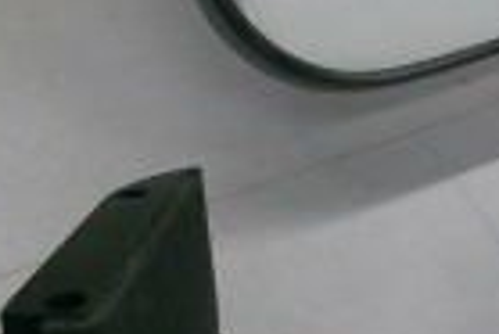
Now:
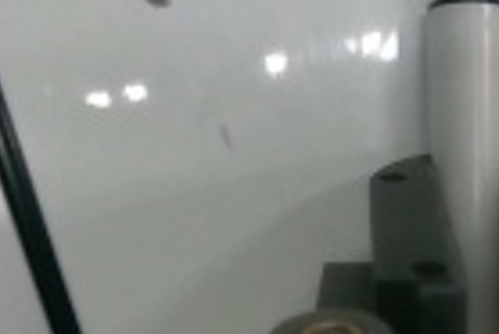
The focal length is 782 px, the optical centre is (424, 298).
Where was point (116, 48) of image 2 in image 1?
out of view
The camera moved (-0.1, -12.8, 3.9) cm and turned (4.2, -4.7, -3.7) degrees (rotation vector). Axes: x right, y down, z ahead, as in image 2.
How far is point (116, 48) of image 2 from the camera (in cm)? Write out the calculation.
Match in image 1: out of view, so can't triangulate
Depth ~ 9.2 cm
